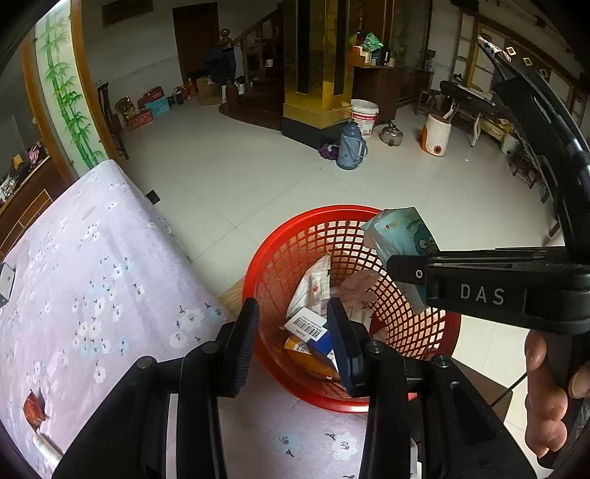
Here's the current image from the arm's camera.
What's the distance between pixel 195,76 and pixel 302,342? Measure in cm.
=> 480.1 cm
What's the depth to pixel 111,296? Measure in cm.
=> 21.0 cm
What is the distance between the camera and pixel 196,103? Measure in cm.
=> 305.4 cm
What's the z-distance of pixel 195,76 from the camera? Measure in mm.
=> 3145 mm
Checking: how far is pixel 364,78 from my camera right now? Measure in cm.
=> 172.9 cm
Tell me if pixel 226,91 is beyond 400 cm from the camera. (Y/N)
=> N
